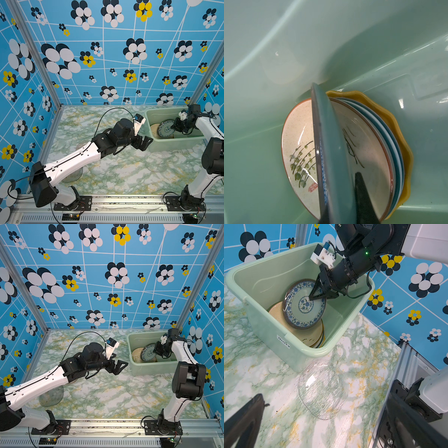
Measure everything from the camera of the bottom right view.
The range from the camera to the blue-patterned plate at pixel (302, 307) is 0.371m.
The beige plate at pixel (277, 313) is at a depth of 0.377m.
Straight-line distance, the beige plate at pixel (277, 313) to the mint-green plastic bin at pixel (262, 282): 0.099m.
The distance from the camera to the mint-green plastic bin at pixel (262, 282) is 0.300m.
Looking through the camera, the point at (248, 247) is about 0.465m away.
